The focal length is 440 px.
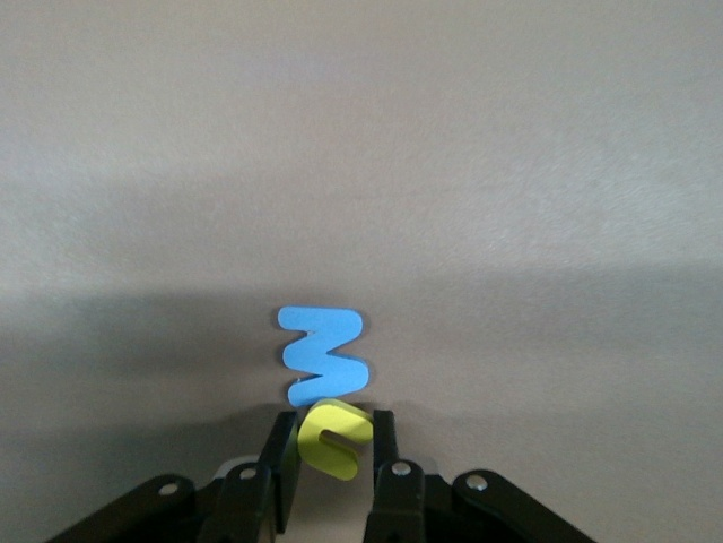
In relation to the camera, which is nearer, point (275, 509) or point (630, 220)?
point (275, 509)

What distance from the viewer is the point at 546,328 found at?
0.17 metres

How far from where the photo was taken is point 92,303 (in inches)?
7.02

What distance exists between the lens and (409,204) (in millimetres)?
172

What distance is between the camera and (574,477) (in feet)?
0.56

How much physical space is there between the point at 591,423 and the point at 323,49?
18.2cm

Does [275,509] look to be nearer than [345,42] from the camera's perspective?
Yes

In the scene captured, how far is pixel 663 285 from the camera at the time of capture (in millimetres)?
169

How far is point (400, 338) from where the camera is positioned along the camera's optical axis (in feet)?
0.57

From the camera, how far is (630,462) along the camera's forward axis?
0.17 metres

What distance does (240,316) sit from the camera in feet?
0.58

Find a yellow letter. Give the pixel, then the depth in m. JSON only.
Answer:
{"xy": [313, 433], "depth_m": 0.160}

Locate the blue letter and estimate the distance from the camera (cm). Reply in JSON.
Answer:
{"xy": [324, 355], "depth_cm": 16.9}

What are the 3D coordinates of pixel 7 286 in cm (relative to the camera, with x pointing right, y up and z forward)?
(-14.8, -0.6, 18.0)

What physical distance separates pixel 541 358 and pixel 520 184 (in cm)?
6.8

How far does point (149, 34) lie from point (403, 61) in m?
0.10

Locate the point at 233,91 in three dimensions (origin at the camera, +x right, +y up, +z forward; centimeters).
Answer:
(-5.2, 7.3, 17.4)

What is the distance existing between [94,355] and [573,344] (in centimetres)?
19.3
